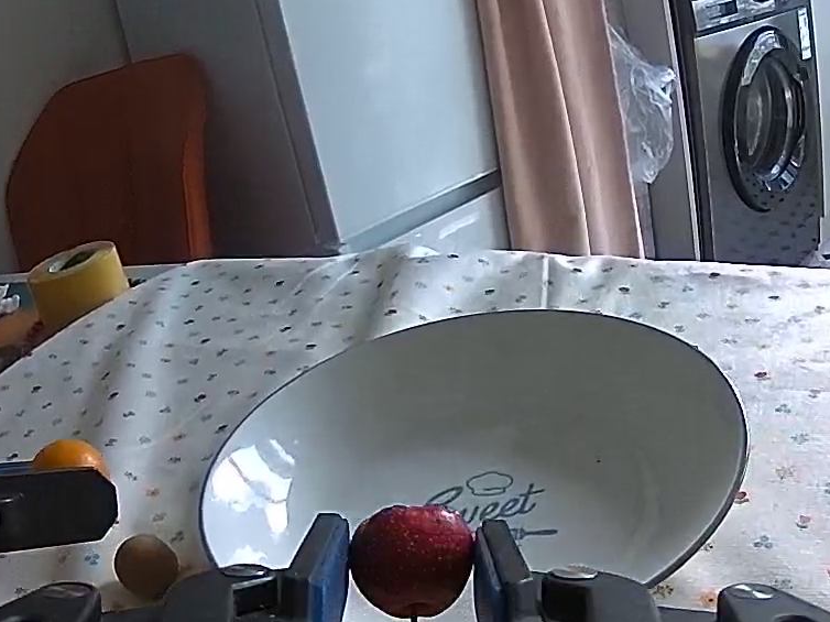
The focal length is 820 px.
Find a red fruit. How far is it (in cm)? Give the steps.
Position in the image: (412, 559)
Opposite edges: (369, 601), (457, 513)
Size in the image = sqrt((457 - 369)**2 + (601 - 513)**2) = 124 px
Real size ~ 2.0 cm
Depth = focal length * real size / size in the image = 820 * 2.0 / 124 = 13.2 cm
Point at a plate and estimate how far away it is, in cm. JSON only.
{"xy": [668, 383], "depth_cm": 32.4}
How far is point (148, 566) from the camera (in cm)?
30.7
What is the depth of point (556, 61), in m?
1.215
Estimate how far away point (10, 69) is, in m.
1.254
